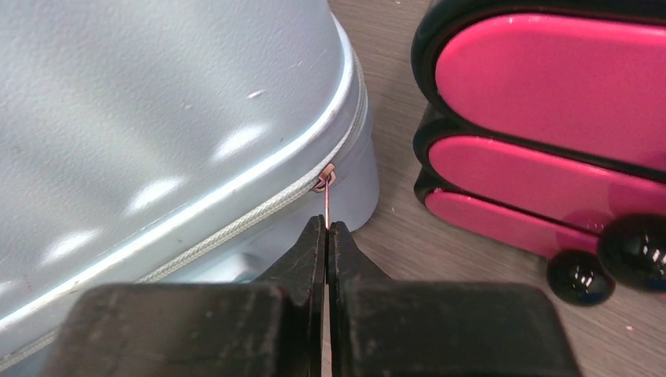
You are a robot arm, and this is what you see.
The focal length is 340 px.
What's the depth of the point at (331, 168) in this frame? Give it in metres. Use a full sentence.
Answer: In this image, the depth of the point at (331, 168) is roughly 0.141 metres.
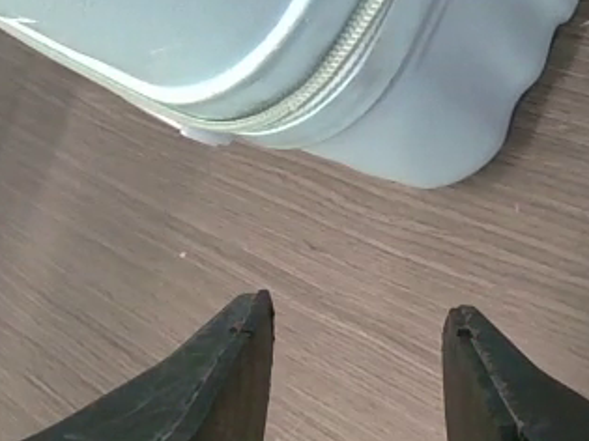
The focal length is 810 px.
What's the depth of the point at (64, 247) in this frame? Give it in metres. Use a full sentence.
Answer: In this image, the depth of the point at (64, 247) is roughly 0.455 metres.
